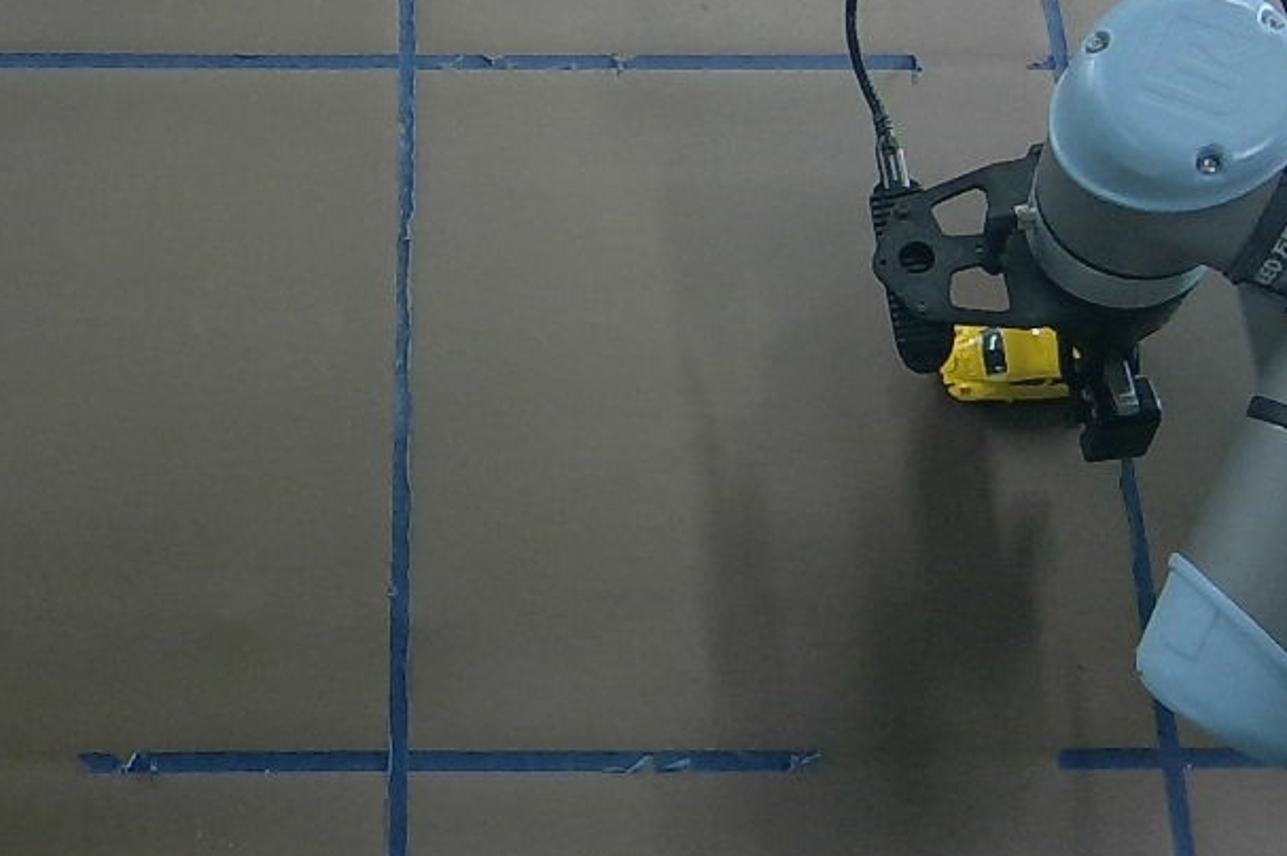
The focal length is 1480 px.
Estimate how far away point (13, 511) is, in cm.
79.8
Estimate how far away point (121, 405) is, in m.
0.82
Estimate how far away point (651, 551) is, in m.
0.80
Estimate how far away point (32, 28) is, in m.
0.90
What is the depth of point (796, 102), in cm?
89.0
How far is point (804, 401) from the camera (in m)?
0.82
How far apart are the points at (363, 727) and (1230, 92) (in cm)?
50.5
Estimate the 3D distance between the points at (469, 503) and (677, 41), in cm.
30.8
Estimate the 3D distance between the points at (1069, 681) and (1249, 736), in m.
0.30
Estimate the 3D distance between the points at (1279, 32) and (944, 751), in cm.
43.1
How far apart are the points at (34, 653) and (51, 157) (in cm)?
28.2
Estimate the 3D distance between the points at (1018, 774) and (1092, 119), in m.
0.42
